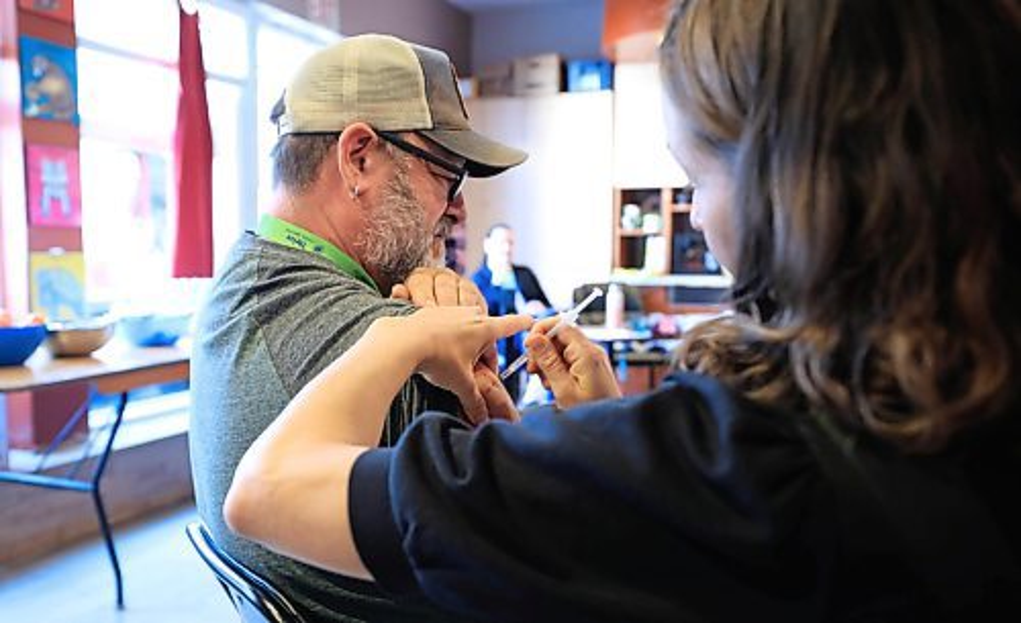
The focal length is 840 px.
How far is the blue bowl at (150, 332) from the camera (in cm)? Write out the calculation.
Edge pixels: (117, 325), (190, 325)
Actual span ≈ 28.1 cm
Span in pixels = 190 - 117 = 73 px
Depth = focal length × actual span / span in pixels = 840 × 28.1 / 73 = 323.3 cm
